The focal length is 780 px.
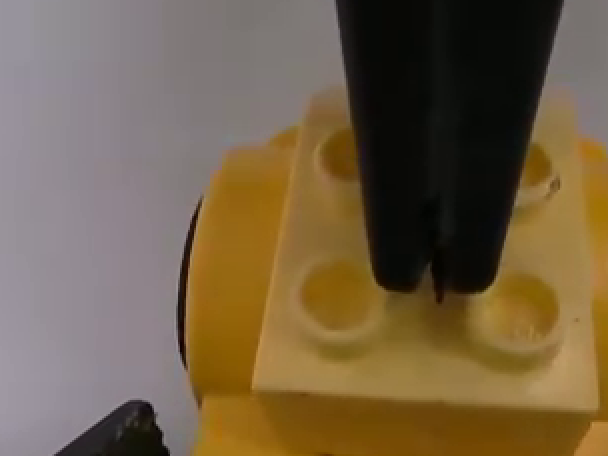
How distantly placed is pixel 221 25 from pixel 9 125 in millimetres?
43

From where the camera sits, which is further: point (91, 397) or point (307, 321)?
point (91, 397)

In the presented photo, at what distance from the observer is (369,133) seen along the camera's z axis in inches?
2.51

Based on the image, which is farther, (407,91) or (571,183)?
(571,183)

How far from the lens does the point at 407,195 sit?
2.65 inches

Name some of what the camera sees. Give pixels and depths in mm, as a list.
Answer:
- paler yellow block (423,369): 77 mm

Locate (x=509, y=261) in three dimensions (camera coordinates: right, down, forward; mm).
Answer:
(21, 3, 77)

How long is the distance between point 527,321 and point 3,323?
84mm

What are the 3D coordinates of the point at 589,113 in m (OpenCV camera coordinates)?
(0.051, -0.021, 0.134)

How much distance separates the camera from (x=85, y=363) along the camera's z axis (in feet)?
0.400

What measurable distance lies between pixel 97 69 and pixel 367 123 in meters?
0.102

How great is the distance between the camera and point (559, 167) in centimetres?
8.2

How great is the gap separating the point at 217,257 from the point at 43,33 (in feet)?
0.290

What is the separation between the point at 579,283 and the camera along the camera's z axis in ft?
0.253

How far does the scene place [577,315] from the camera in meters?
0.075

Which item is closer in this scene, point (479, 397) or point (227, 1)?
point (479, 397)

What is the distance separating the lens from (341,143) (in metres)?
0.086

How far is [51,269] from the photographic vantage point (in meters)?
0.131
